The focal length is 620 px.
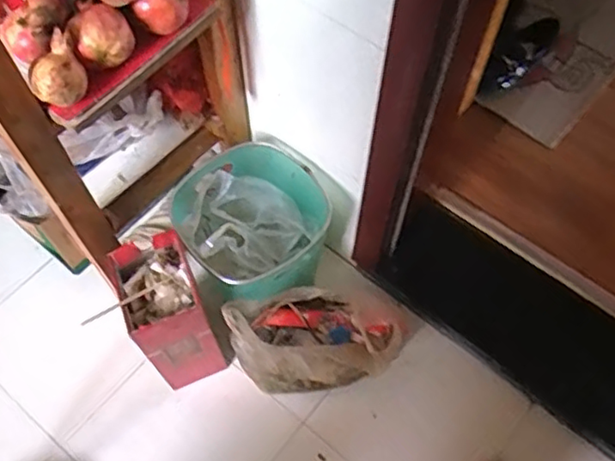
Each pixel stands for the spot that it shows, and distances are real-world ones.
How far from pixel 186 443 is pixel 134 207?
0.427 metres

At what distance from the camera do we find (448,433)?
3.596ft

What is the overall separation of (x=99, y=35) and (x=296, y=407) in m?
0.723

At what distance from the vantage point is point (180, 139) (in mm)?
1005

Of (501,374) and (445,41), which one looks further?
(501,374)

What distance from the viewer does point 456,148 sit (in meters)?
1.282

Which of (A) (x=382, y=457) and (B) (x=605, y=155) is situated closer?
(A) (x=382, y=457)

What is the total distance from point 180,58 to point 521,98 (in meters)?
0.756

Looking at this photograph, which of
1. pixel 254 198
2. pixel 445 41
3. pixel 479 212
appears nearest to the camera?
pixel 445 41

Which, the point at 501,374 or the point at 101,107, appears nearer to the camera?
the point at 101,107

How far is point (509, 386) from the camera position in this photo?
1.102 metres

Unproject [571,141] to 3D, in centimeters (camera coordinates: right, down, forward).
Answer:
(55.4, -18.7, 130.3)

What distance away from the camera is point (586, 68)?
1.352 m

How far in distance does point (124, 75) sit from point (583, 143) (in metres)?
0.983

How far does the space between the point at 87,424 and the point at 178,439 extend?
0.546 ft

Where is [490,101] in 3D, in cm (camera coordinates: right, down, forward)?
(38.7, -27.2, 131.9)

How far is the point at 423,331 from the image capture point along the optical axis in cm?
114.2

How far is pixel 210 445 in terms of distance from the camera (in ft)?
3.603

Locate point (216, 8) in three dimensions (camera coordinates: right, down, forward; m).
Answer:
(-0.112, -0.271, 0.761)

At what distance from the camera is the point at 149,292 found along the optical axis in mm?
925

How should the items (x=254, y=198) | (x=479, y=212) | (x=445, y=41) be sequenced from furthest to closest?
1. (x=479, y=212)
2. (x=254, y=198)
3. (x=445, y=41)

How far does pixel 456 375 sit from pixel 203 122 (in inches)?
24.70

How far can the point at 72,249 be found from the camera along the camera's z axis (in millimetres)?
1171
